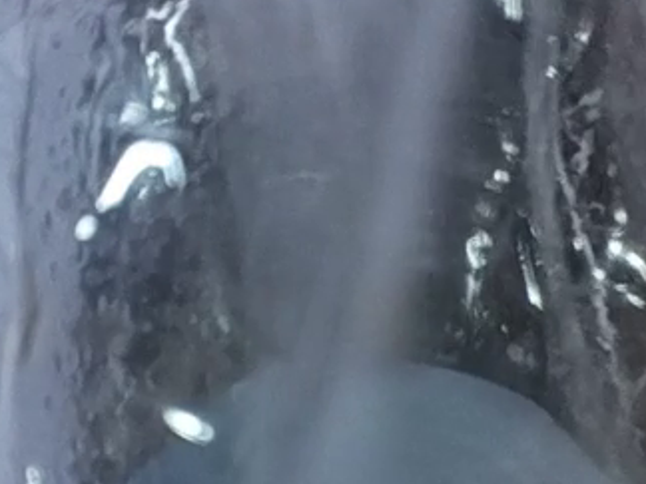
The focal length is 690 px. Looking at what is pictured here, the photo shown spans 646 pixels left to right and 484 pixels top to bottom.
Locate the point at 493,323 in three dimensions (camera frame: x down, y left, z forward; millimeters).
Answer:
(39, -83, 323)

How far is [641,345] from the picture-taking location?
0.268 metres

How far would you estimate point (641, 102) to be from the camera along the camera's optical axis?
0.932 feet

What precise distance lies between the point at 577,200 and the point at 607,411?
0.097 meters

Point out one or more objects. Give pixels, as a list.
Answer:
- blurred clear bottle (519, 327)

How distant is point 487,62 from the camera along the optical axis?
34.6 centimetres

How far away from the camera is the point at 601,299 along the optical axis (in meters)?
0.285

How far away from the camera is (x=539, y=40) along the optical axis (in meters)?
0.327

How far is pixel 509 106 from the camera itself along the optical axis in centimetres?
33.5

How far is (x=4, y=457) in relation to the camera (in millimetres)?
585

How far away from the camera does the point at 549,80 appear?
32.0 cm

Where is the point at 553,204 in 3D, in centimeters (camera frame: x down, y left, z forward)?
(-1.9, -10.8, 30.9)
